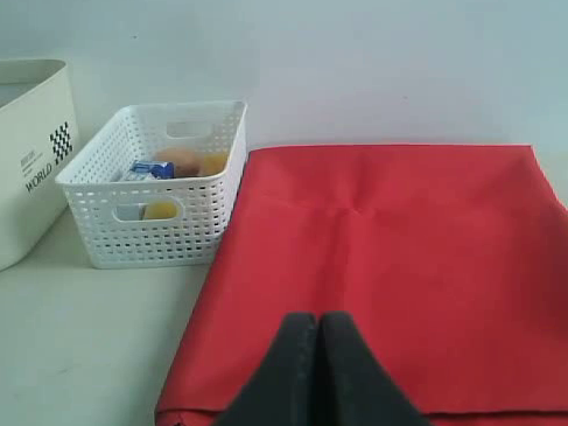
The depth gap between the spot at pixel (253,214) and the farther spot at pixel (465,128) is 5.1 inches.
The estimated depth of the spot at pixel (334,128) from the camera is 27.6 inches.
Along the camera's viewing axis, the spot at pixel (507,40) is 25.1 inches out.
